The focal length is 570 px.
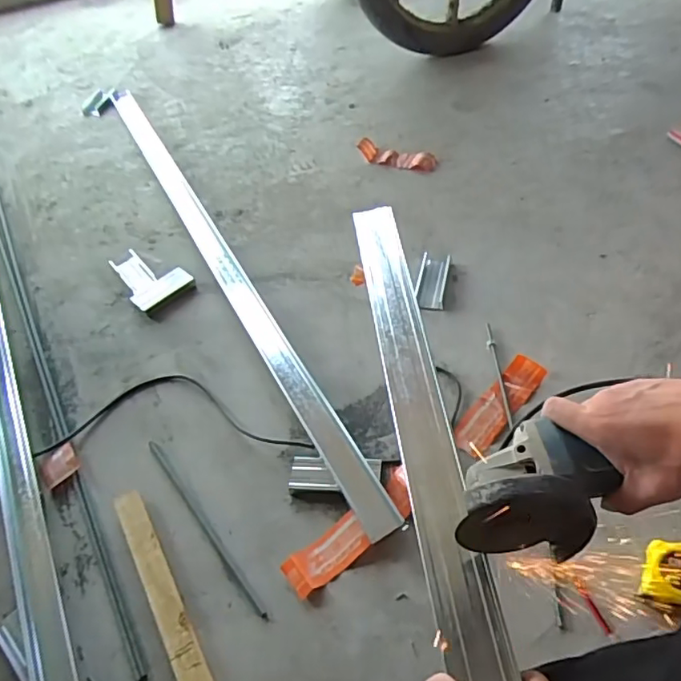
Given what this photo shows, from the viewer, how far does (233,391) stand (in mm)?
893

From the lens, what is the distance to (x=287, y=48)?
161.5 cm

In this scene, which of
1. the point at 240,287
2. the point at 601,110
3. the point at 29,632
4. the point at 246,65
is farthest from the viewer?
the point at 246,65

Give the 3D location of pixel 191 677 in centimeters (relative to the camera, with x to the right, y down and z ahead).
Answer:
(-16.2, 36.6, 61.0)

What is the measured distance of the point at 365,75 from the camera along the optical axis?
1.470 meters

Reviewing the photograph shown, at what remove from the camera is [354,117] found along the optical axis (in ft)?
4.405

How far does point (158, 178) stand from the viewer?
4.100ft

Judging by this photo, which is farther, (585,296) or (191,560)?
(585,296)

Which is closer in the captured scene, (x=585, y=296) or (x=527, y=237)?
(x=585, y=296)

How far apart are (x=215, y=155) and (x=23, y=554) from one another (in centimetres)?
89.7

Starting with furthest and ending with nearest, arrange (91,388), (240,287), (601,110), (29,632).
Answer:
1. (601,110)
2. (240,287)
3. (91,388)
4. (29,632)

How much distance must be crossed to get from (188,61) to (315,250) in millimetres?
861

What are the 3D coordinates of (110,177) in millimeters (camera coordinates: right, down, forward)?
(-504, -358, 1274)

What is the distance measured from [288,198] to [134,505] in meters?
0.685

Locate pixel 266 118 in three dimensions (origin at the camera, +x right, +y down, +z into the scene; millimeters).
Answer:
(-176, -528, 1372)

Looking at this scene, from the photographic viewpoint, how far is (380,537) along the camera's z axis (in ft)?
2.259

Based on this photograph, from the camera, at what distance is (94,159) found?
132.5 centimetres

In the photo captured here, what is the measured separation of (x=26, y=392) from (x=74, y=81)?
1.053 meters

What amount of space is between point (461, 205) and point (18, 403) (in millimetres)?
848

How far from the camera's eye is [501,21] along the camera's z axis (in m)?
1.512

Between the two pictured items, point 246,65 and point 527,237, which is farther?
point 246,65

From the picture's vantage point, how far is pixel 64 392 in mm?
904

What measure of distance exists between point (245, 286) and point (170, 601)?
533 millimetres
